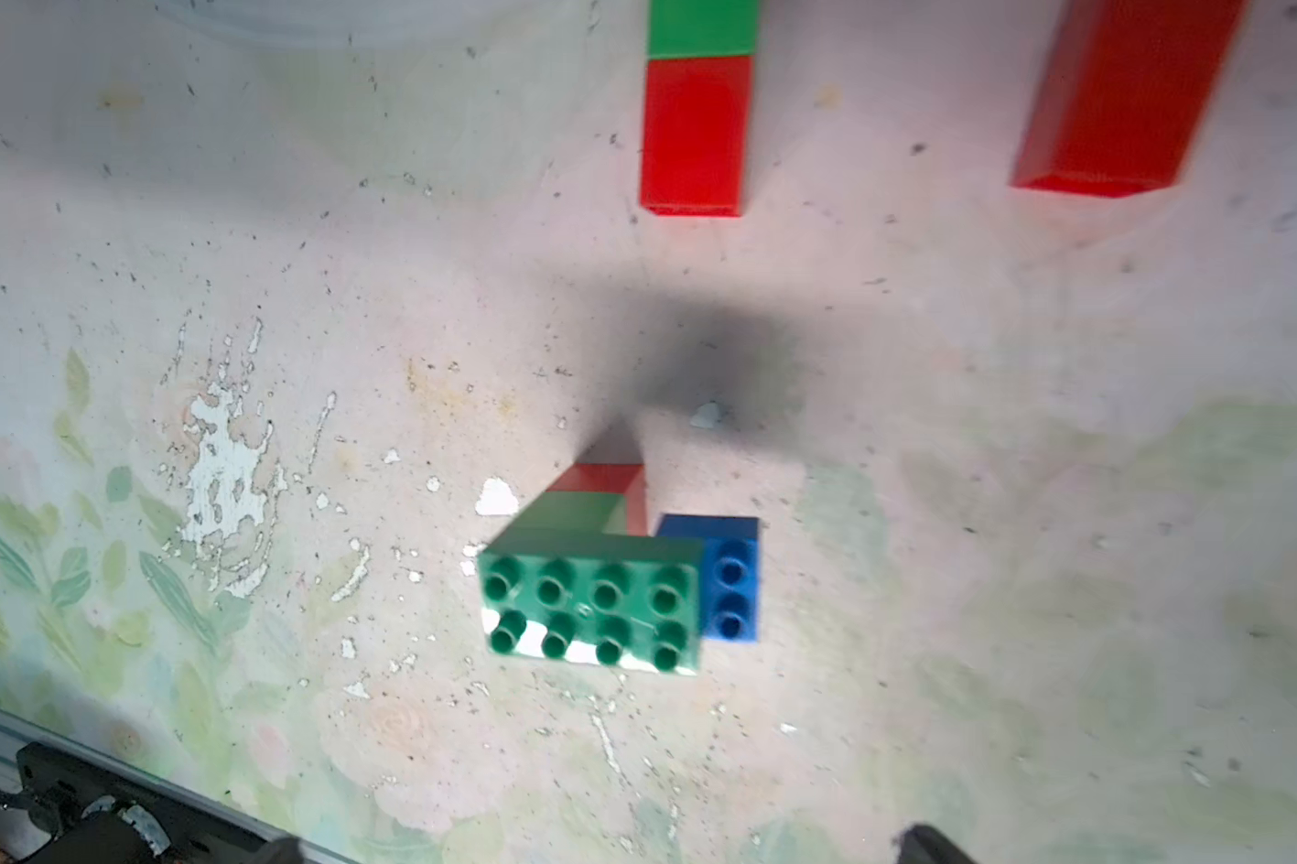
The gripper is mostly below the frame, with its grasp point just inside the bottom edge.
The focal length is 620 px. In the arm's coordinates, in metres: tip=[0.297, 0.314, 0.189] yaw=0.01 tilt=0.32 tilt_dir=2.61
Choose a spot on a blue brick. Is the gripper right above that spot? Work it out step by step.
Blue brick: pixel (729, 559)
Where the gripper would land: (670, 618)
Gap right in the picture ~ 0.014 m
Gap up in the picture ~ 0.010 m
Picture right, in the arm's axes = (cos(yaw), sin(yaw)) = (cos(0.01), sin(0.01)) = (1.000, 0.010)
Picture up, in the arm's axes = (-sin(yaw), cos(yaw)) = (-0.010, 1.000)
Move = gap right * picture right + gap up * picture up = 0.014 * (1.000, 0.010) + 0.010 * (-0.010, 1.000) = (0.014, 0.010) m
Goal = tip + move = (0.297, 0.314) + (0.014, 0.010) = (0.311, 0.324) m
Distance to move = sqrt(0.014**2 + 0.010**2) = 0.017 m
Lined up (within 0.02 m)? 0.017 < 0.02, so yes
